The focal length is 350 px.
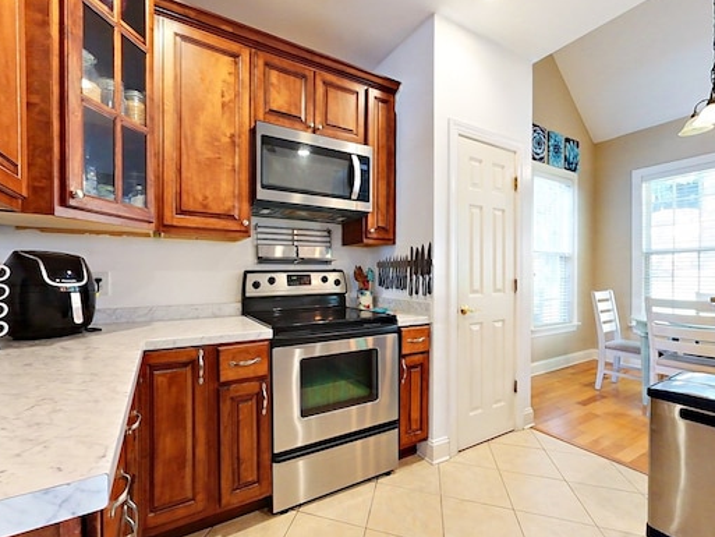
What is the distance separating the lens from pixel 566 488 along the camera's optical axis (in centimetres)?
193

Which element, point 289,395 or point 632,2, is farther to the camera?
point 632,2

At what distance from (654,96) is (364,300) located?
410 centimetres

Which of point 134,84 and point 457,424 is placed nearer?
point 134,84

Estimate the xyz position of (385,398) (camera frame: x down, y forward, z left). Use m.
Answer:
(0.74, 1.96, -0.15)

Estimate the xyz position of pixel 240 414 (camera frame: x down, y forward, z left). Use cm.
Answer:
(67, 151, 54)

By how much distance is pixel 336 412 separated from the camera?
1.78 metres

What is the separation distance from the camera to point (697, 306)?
2.91 metres

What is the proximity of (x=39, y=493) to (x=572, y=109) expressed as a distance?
551 cm

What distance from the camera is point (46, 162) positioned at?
1.04 metres

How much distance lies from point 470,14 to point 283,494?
2906 millimetres

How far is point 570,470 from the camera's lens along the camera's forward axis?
2113mm

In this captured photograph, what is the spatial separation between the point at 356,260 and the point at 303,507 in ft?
5.21

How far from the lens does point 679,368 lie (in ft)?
9.51

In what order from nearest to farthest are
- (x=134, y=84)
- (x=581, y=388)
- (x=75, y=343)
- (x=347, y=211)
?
(x=75, y=343)
(x=134, y=84)
(x=347, y=211)
(x=581, y=388)

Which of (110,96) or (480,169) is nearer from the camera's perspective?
(110,96)

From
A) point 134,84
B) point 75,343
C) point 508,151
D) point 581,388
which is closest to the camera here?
point 75,343

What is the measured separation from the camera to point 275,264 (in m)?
2.27

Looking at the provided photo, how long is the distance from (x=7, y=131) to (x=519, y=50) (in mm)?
2982

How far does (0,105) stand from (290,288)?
1591 mm

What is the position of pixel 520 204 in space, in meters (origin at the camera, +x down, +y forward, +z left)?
(-0.45, 2.61, -1.15)

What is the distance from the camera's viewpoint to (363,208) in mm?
2189

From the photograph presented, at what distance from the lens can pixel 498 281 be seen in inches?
97.7
